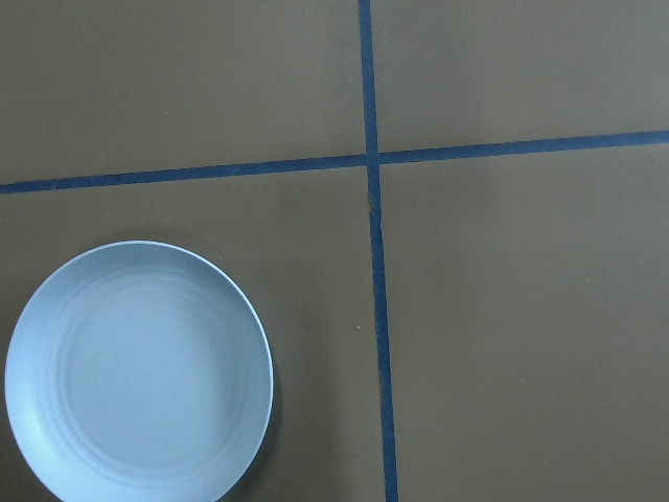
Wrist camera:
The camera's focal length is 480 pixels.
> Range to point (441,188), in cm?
41.1 cm
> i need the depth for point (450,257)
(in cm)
40.7 cm
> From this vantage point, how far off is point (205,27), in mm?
437 mm
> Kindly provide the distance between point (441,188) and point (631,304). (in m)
0.180 m
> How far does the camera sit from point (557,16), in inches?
16.2 in
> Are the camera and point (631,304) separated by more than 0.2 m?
yes
